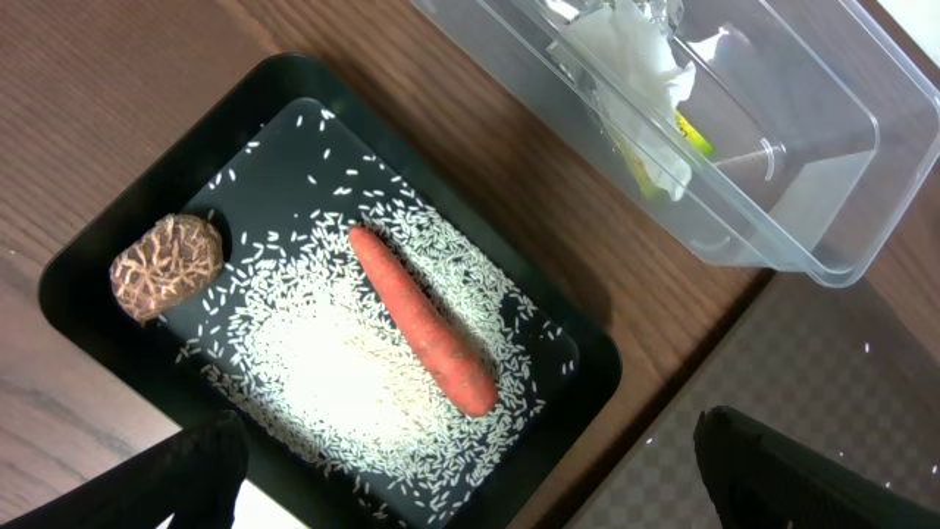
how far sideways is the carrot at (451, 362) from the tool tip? Left 0.011 metres
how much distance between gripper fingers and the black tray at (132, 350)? Approximately 0.255 metres
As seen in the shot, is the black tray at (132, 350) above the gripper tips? Yes
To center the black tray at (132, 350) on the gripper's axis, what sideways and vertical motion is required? Left 0.190 metres, down 0.087 metres
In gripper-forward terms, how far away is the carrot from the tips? Approximately 0.154 metres
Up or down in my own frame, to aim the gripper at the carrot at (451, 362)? Down
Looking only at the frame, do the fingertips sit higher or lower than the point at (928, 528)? Higher
